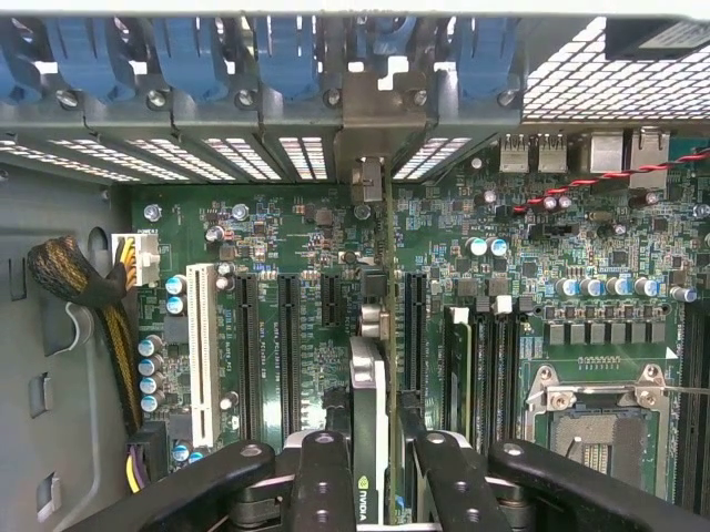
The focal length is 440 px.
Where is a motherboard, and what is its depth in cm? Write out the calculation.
Location: (538, 316)
Edge pixels: (139, 296), (685, 329)
Span in the image = √((685 - 139)² + (329 - 296)²) = 547 px
Physical span ≈ 27.6 cm
Depth = focal length · physical span / span in the image = 440 · 27.6 / 547 = 22.2 cm
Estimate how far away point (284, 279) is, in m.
0.209
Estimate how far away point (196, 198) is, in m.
0.210
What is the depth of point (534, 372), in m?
0.221
